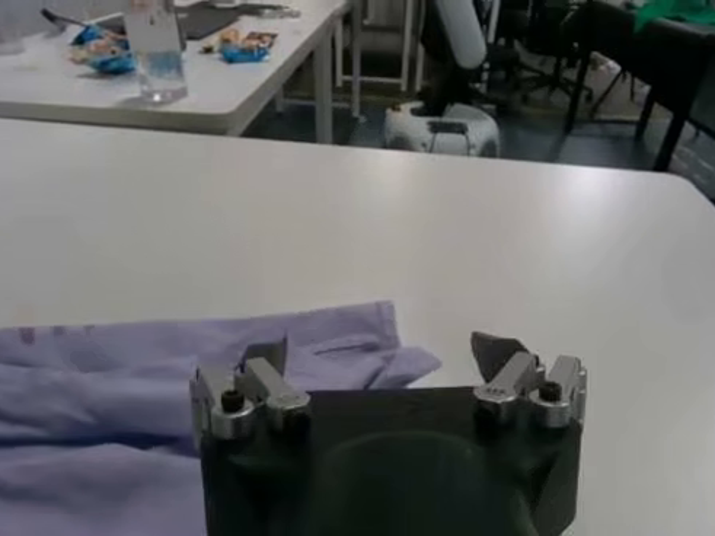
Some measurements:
Along the viewing direction, how far away is the point at [16, 88]? Answer in cm. Reply in plain English.
=> About 79.0 cm from the camera.
distance from camera to the point at [487, 286]? Answer in cm. Reply in plain English.
=> Somewhere near 38.7 cm.
Depth ordering question: the point at [157, 313] in front of the point at [673, 172] relative to the camera?
=> yes
depth from camera for the point at [146, 372]
Answer in cm. Reply in plain English.
=> Somewhere near 30.3 cm.
Estimate how far from the lens the point at [98, 383] is. Answer in cm. Reply in plain English.
=> Estimated at 28.3 cm.
Estimate depth: the point at [35, 40]. Answer in cm. Reply in plain English.
=> The depth is 109.3 cm.
